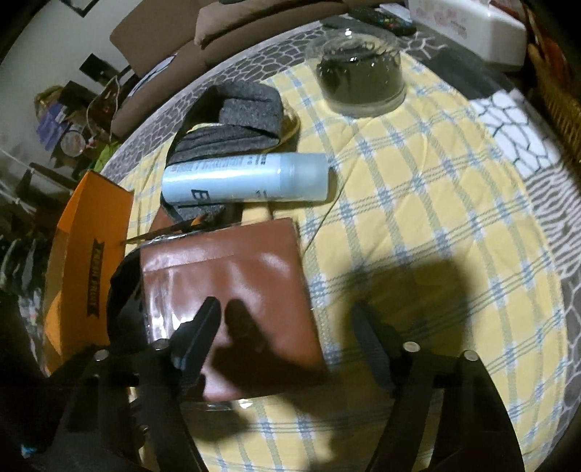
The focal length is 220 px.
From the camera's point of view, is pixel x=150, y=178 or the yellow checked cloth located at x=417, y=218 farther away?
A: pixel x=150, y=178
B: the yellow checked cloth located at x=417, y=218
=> A
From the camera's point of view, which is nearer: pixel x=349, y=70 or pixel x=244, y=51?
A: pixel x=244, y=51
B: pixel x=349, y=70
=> B
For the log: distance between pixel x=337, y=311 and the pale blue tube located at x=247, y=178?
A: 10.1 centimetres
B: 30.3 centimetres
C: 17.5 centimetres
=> A
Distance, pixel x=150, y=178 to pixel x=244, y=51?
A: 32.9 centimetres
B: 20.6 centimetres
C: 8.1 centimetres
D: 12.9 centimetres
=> A
